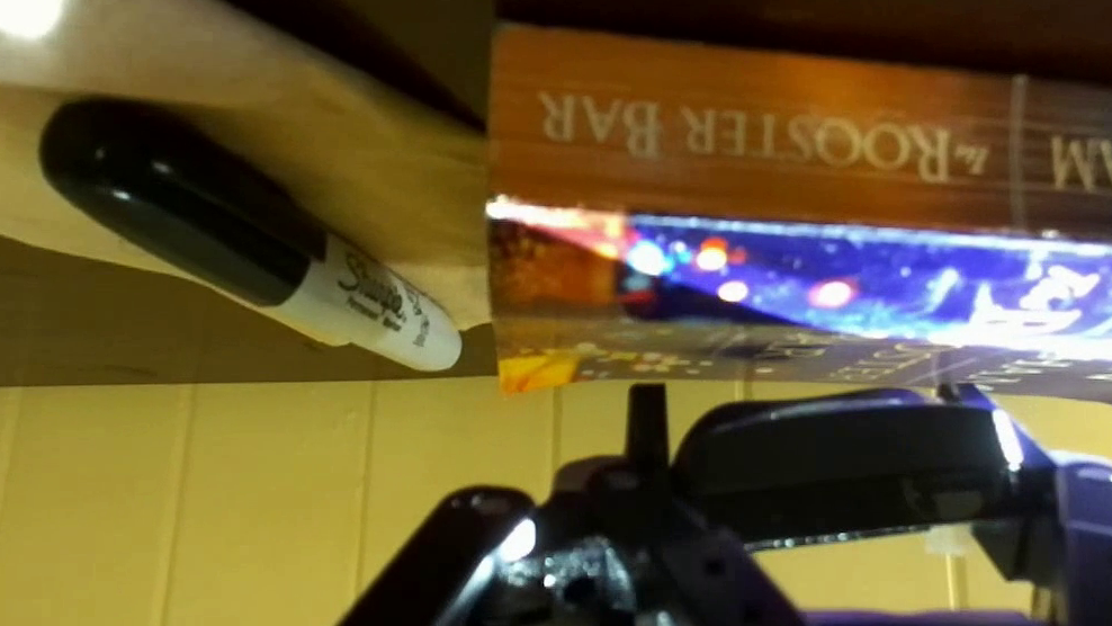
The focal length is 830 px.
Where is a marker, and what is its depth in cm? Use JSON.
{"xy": [141, 171], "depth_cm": 12.6}
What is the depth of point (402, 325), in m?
0.21
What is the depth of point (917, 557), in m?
0.35
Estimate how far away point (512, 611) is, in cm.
11.3
